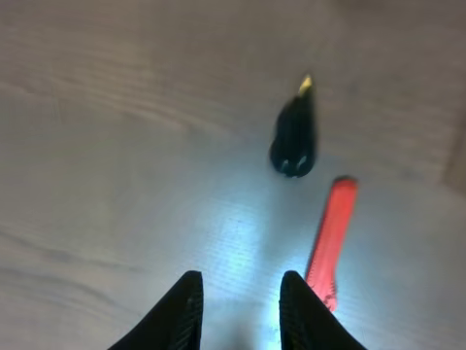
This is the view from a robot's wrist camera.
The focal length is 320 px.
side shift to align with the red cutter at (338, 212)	Right: 10.1 centimeters.
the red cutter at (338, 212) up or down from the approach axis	Down.
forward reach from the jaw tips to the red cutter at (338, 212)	20.3 centimeters.
